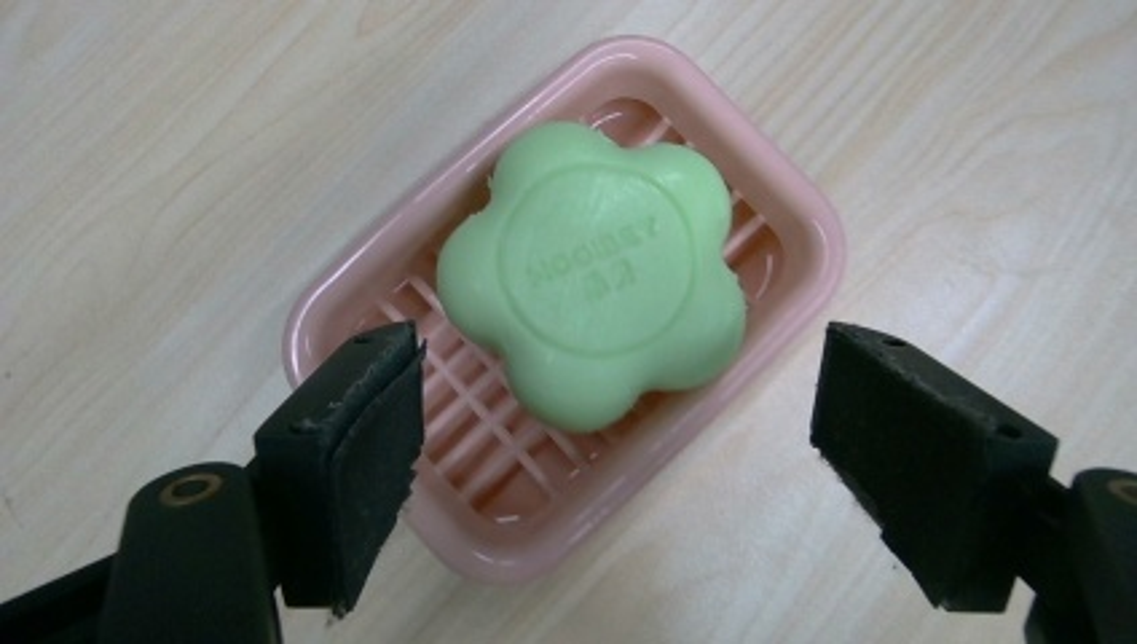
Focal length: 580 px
estimated width of the green flower-shaped soap (centimetres) ... 6.1
range the pink slatted soap dish @ (363, 315) to the green flower-shaped soap @ (599, 275) (centimetres) ... 6.4
